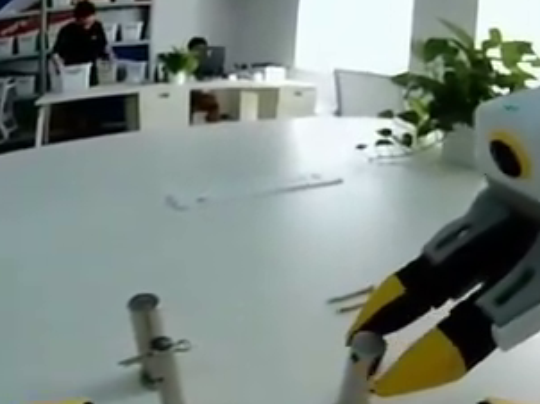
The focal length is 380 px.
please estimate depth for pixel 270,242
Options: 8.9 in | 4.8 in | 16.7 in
16.7 in
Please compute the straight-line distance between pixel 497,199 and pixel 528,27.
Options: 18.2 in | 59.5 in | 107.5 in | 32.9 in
107.5 in
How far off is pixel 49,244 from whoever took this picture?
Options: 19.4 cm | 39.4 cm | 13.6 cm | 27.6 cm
39.4 cm
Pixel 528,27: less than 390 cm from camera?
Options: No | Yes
Yes
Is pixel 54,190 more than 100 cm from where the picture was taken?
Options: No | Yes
No
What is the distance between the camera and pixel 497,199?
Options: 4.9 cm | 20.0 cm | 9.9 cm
20.0 cm
